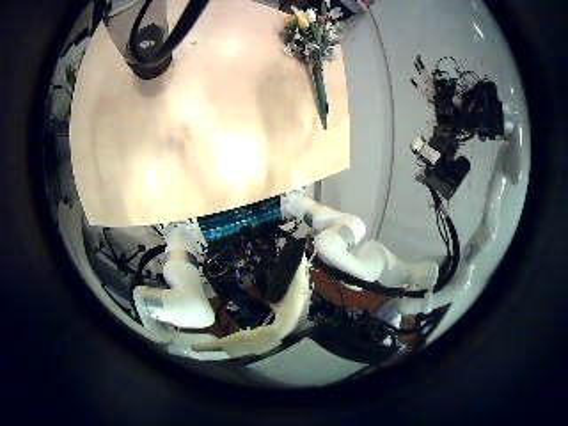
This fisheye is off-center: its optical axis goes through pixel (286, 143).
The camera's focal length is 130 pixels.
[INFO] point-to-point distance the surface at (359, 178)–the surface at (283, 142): 97.9 cm
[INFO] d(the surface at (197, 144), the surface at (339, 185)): 131.6 cm
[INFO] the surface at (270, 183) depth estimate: 44.9 cm
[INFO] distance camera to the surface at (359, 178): 110.4 cm
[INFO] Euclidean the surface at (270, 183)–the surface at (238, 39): 49.2 cm
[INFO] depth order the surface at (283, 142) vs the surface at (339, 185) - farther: the surface at (339, 185)
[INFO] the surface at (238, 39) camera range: 34.8 cm
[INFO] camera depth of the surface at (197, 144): 31.7 cm
